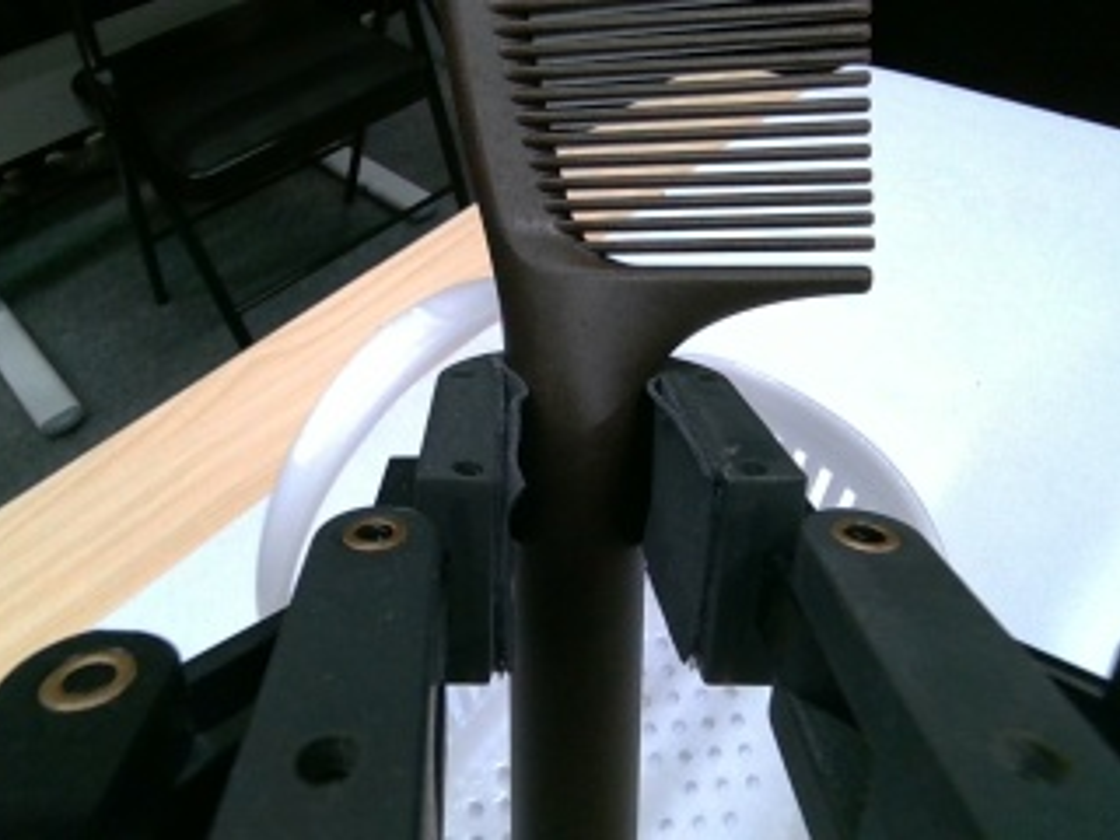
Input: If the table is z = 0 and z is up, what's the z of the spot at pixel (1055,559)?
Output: 0.0 centimeters
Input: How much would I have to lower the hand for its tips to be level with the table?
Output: 13.9 centimeters
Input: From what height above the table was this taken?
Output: 22.9 centimeters
